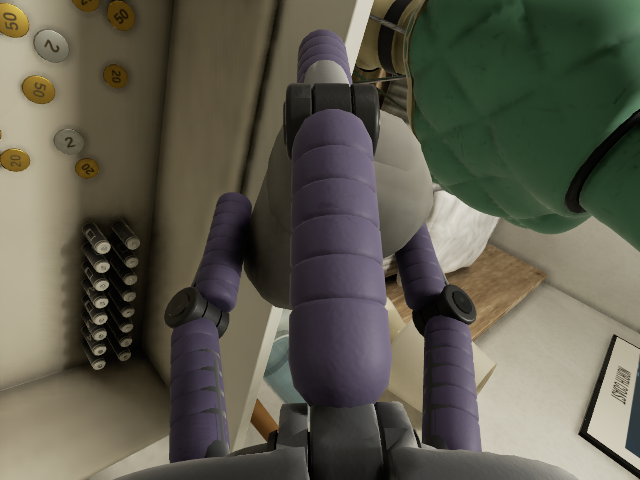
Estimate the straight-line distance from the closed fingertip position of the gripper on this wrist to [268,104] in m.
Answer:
0.198

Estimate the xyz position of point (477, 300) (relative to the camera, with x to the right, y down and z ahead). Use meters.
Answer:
(0.678, 0.260, 1.587)

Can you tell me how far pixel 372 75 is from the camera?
1.144 metres

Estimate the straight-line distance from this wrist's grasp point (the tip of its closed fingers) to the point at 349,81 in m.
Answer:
0.048

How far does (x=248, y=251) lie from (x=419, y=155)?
6.8 centimetres

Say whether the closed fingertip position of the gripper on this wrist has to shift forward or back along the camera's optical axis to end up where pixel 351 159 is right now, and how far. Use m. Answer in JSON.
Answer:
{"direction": "back", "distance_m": 0.074}

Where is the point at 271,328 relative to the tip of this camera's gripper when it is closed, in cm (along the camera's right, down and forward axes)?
(-4.6, 10.5, 22.2)

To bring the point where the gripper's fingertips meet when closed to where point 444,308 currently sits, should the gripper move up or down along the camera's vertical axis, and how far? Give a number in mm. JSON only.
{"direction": "down", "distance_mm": 42}

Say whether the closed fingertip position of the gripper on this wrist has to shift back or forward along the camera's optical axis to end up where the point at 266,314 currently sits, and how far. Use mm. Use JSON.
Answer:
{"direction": "forward", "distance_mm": 212}

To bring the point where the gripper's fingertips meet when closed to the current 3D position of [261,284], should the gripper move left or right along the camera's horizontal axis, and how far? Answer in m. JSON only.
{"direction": "left", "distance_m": 0.022}

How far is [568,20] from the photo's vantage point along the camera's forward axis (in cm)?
32.3

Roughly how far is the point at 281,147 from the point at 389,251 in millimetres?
45

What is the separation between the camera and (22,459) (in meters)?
0.379

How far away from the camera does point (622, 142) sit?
33.3 centimetres

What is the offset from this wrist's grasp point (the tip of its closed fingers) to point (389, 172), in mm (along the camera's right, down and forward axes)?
(19, 2, -27)

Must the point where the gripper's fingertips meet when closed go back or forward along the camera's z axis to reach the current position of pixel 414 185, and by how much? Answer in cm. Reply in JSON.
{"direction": "back", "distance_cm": 2.4}

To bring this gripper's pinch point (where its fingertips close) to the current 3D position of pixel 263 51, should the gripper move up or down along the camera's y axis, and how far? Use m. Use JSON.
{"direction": "up", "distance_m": 0.126}

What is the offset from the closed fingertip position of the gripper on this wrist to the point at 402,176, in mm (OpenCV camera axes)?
(23, 3, -25)

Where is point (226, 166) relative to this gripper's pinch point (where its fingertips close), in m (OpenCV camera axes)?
(-0.085, -0.046, 0.207)
